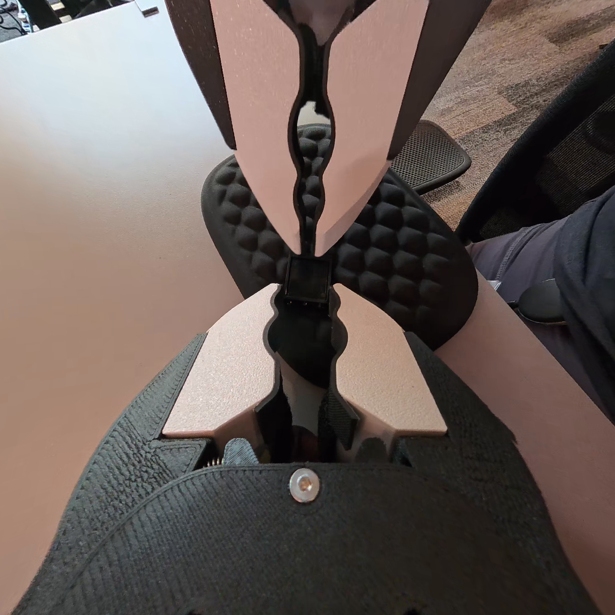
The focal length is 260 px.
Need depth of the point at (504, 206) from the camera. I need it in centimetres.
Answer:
around 34.8 cm
